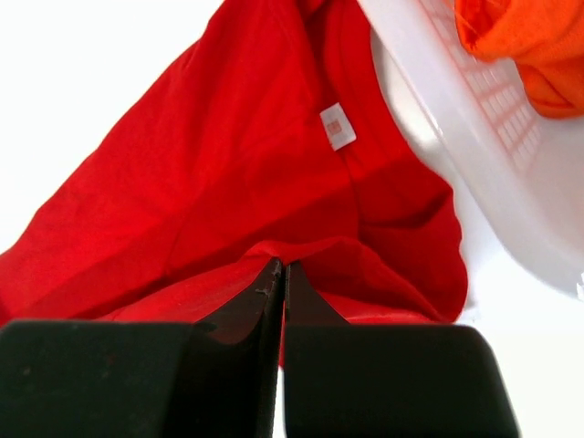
> If I'm looking through this camera, how far away is the spot at pixel (557, 47)? Round it. Answer in a sentence.
In this image, the depth of the spot at pixel (557, 47) is roughly 13 centimeters.
> How far into the scene is the spot at pixel (488, 126), counting from the camera? Round it. Answer in a sentence.
Along the camera's viewing axis, the spot at pixel (488, 126) is 11 centimeters out.
> What's the depth of the spot at pixel (405, 397) in this frame? Round it. Answer in a sentence.
The camera is separated from the spot at pixel (405, 397) by 3 centimeters.
> Tell me the distance from the camera to the spot at pixel (236, 181). Round it. Answer in a sentence.
From the lens, the spot at pixel (236, 181) is about 26 centimeters away.
> Which one is more distant from the lens: the spot at pixel (488, 81) or the spot at pixel (286, 79)? Answer in a sentence.
Of the spot at pixel (488, 81) and the spot at pixel (286, 79), the more remote from the camera is the spot at pixel (286, 79).
> If I'm looking through this camera, how far away is the spot at pixel (447, 228)? Round it. Answer in a sentence.
From the lens, the spot at pixel (447, 228) is about 21 centimeters away.
